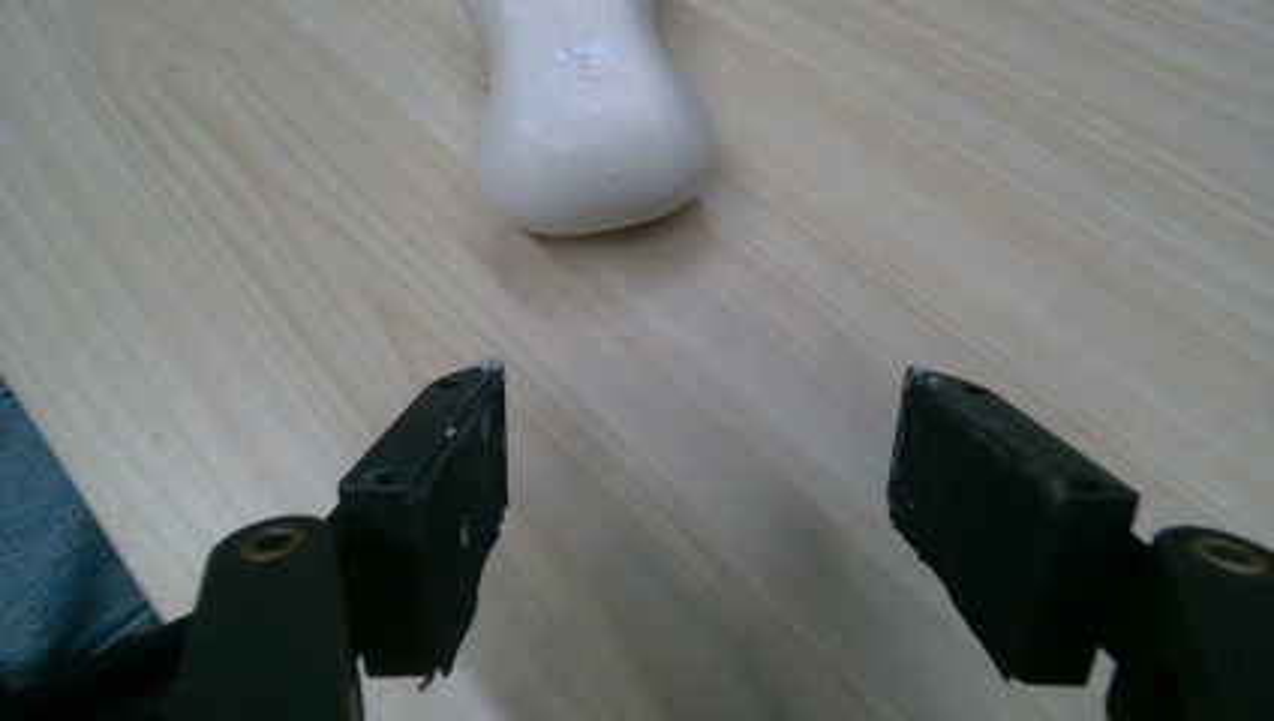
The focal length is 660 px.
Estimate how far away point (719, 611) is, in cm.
11.9
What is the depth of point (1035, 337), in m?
0.14
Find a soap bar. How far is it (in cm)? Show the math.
Position in the image: (596, 136)
Edge pixels: (482, 120), (698, 103)
Apparent span = √((698 − 482)² + (120 − 103)²) = 217 px
True span ≈ 4.6 cm
Depth = focal length × true span ÷ apparent span = 660 × 4.6 ÷ 217 = 14.0 cm
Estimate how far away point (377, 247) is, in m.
0.15
